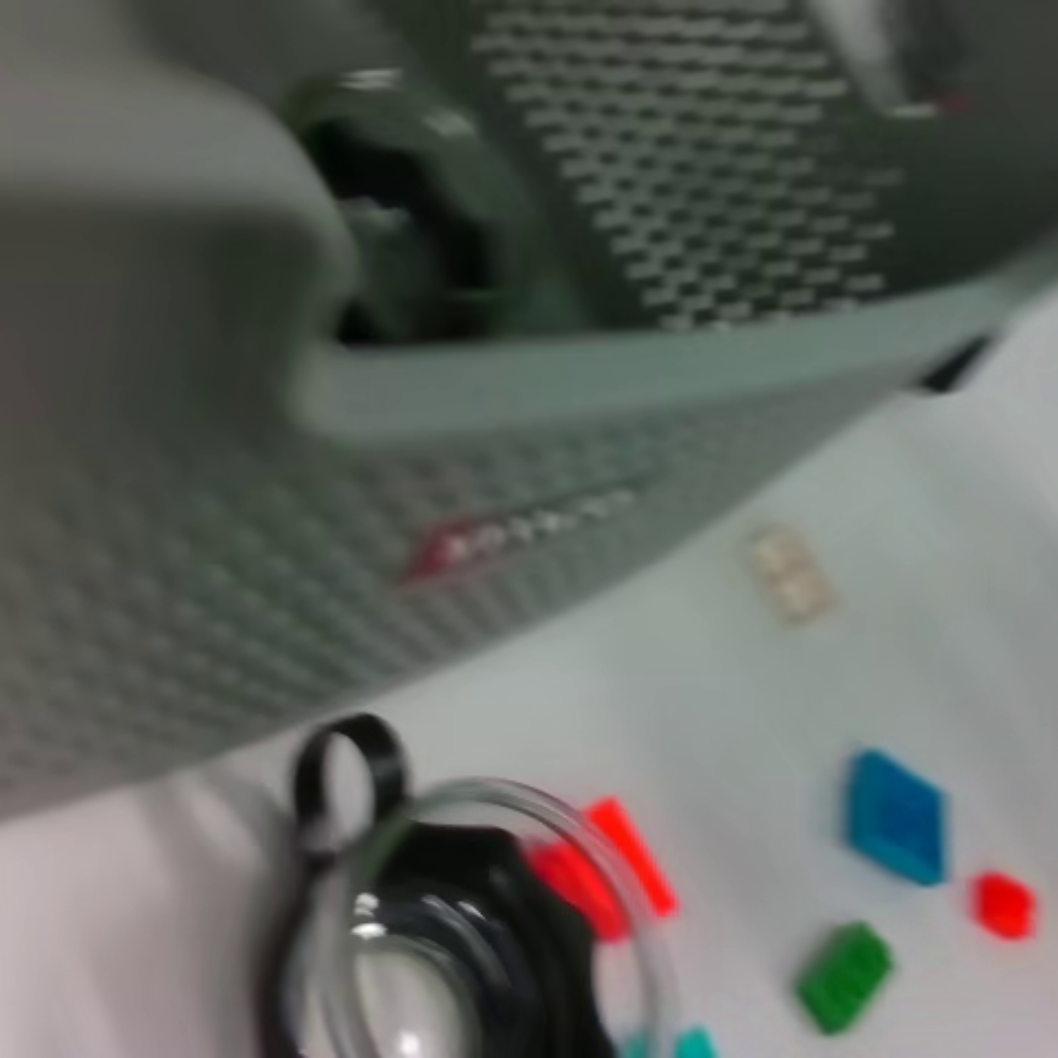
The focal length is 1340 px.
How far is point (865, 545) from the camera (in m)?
0.517
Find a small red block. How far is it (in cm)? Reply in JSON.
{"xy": [1006, 902], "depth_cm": 44.1}
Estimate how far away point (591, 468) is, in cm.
23.0
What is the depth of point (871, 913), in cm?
40.7
